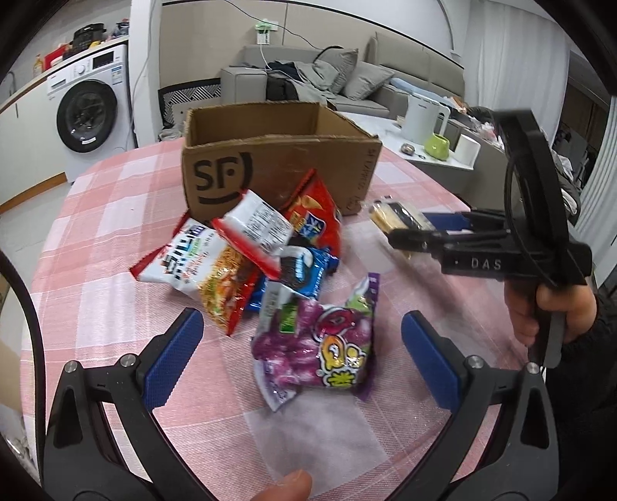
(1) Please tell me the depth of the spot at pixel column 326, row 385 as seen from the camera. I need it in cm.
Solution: 13.5 cm
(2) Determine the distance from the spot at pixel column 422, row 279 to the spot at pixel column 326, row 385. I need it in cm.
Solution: 17.6 cm
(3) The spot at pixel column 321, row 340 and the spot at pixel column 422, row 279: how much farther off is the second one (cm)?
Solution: 10.8 cm
